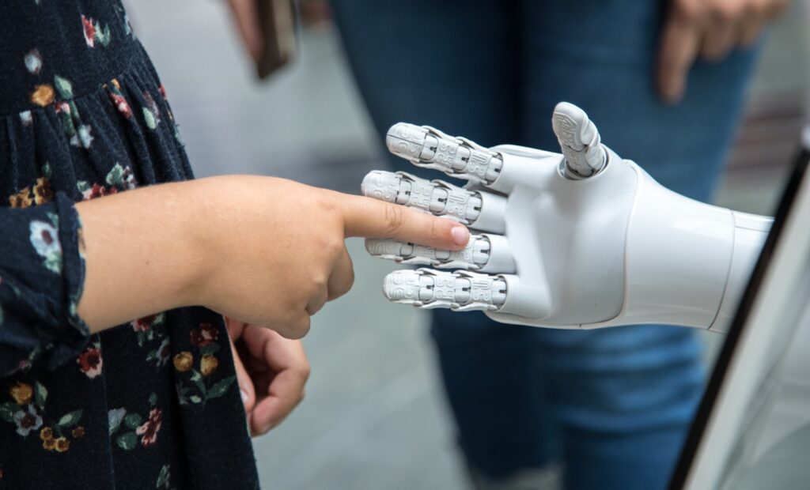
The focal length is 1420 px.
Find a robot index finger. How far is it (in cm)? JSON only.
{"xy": [444, 153], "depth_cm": 80.9}
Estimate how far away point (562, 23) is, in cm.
108.4
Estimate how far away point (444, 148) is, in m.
0.808
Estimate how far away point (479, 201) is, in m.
0.831
